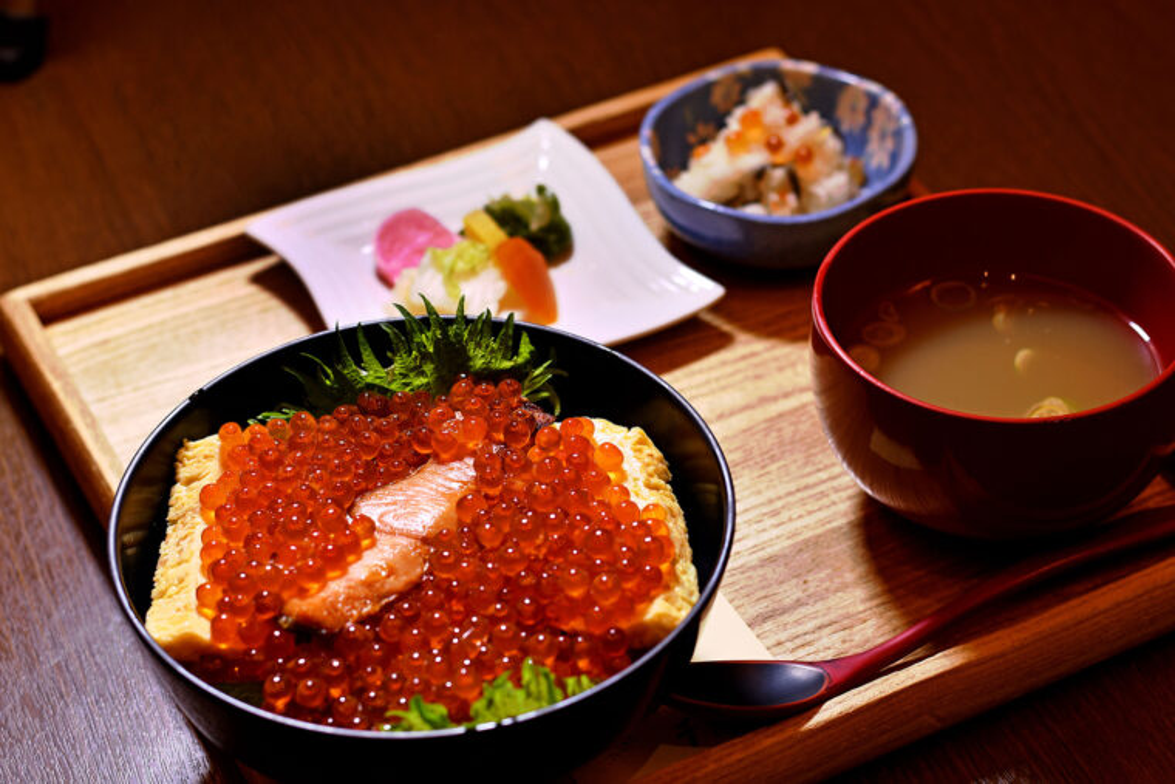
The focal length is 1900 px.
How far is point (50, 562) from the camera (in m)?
0.506
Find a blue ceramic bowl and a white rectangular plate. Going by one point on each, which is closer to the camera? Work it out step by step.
Blue ceramic bowl: pixel (773, 234), depth ≈ 55.1 cm
White rectangular plate: pixel (461, 184), depth ≈ 60.7 cm
Compare the depths: 55.1 < 60.7
Answer: blue ceramic bowl
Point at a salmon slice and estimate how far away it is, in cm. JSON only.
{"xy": [390, 546], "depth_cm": 41.2}
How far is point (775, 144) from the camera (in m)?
0.593
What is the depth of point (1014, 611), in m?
0.452
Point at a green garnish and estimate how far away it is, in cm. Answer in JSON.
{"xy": [424, 361], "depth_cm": 46.2}
